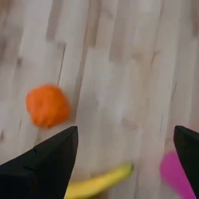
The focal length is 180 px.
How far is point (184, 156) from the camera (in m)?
0.10
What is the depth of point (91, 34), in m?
0.36
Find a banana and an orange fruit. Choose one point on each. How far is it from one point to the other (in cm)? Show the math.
Banana: at (98, 181), depth ≈ 30.1 cm
Orange fruit: at (47, 105), depth ≈ 27.7 cm
Offset in the image plane ≈ 15.0 cm
Depth offset = 30.1 - 27.7 = 2.4 cm
Total distance = sqrt(offset in the image plane^2 + depth offset^2) = sqrt(15.0^2 + 2.4^2) = 15.2 cm
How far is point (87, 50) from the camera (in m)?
0.35
